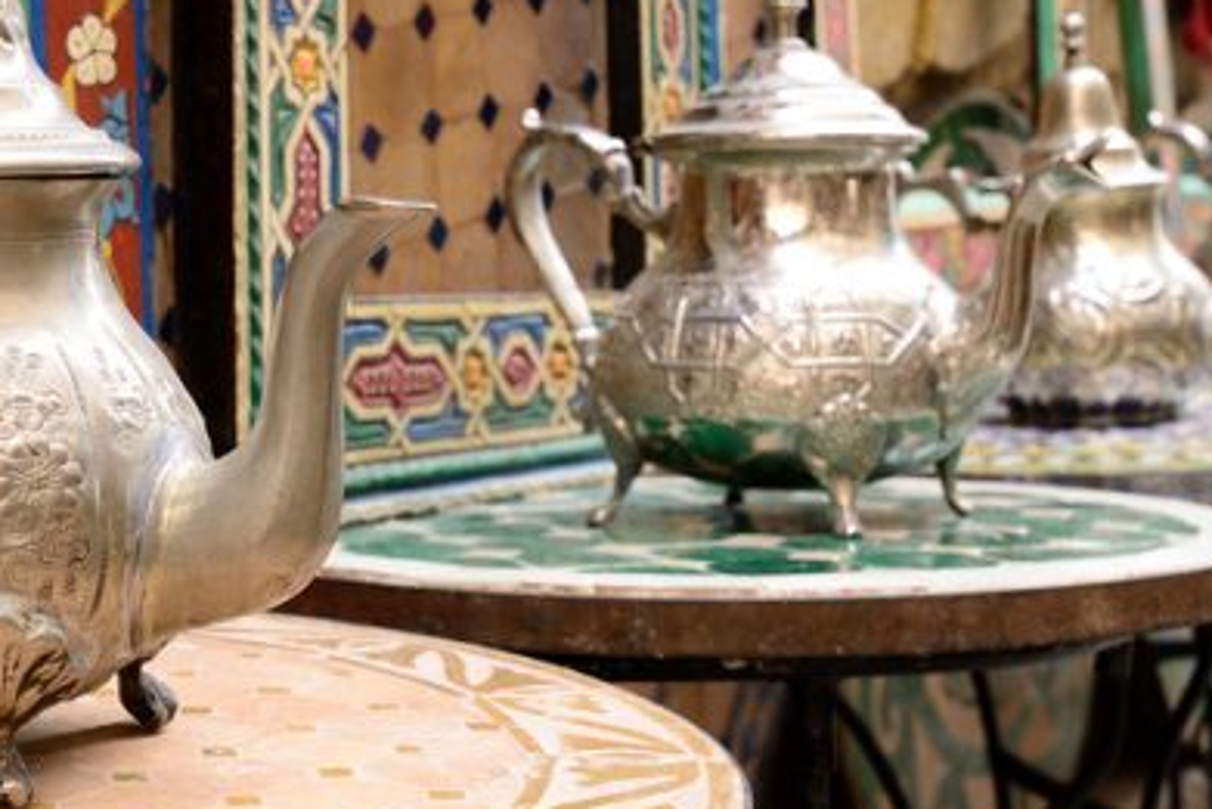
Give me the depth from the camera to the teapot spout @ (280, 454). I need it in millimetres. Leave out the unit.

836

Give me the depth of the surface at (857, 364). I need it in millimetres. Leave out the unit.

1222

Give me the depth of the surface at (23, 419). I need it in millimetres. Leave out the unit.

816

